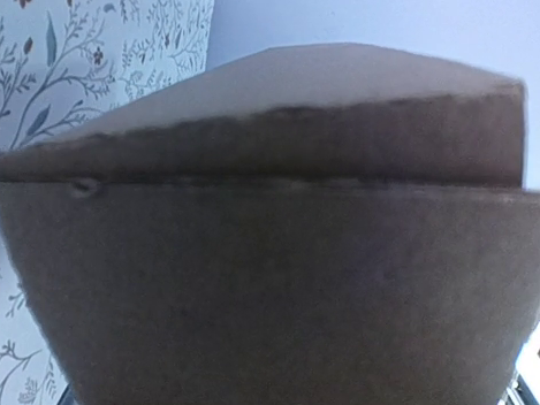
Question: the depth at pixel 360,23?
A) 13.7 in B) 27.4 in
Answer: B)

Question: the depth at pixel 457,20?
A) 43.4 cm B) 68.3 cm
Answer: B)

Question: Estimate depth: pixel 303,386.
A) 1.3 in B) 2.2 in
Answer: B)

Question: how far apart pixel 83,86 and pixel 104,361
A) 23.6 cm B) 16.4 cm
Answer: A)

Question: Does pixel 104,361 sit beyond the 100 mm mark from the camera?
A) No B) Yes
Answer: A)

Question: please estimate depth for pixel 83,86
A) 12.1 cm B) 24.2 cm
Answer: B)

